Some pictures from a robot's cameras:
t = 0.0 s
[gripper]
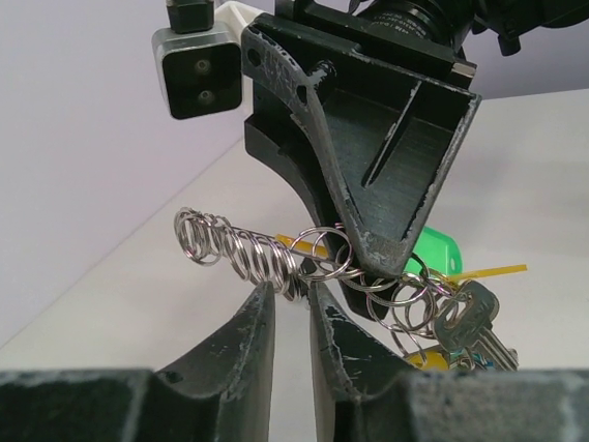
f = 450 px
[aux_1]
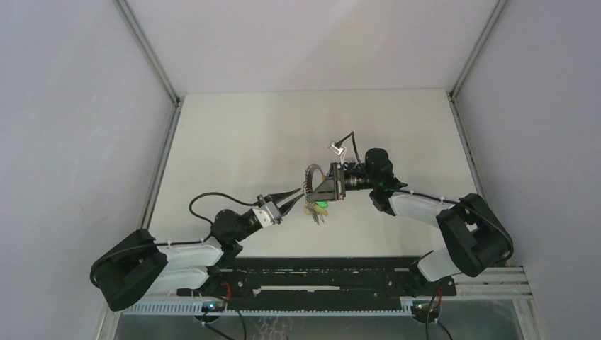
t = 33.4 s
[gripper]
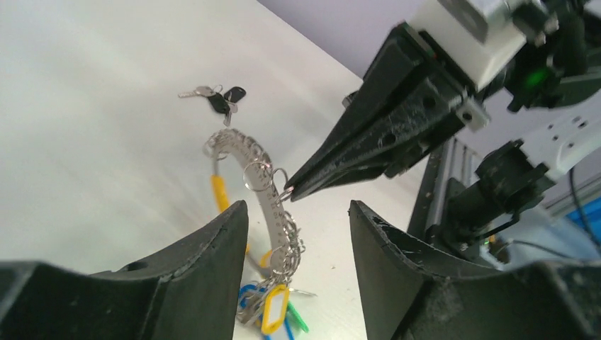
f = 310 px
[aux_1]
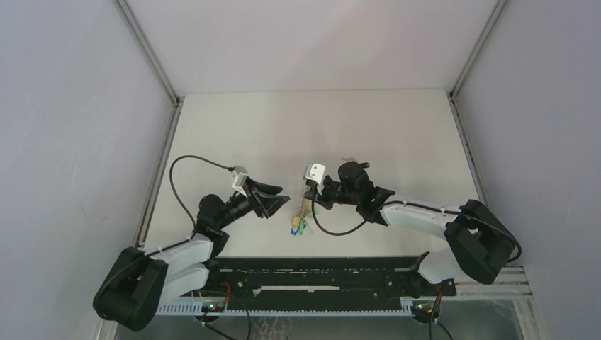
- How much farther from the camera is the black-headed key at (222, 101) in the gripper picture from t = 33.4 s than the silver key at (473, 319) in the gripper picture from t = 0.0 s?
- 11.0 inches.
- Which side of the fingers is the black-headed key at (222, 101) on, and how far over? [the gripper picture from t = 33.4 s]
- Left by 4.3 inches.
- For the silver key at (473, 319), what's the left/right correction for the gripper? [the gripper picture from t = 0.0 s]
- Right by 2.3 inches.
